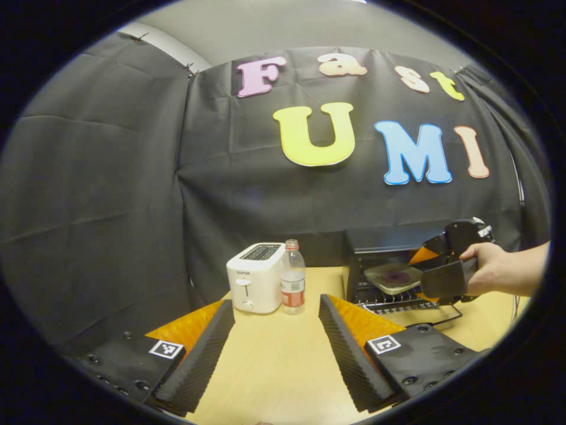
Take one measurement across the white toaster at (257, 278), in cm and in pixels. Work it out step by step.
Actual size ≈ 13.4 cm
Edge pixels: (228, 278), (280, 278)
Size in the image = 280 - 228 = 52 px
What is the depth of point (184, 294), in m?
0.738
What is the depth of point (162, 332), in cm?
7.9
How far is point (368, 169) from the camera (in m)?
0.683
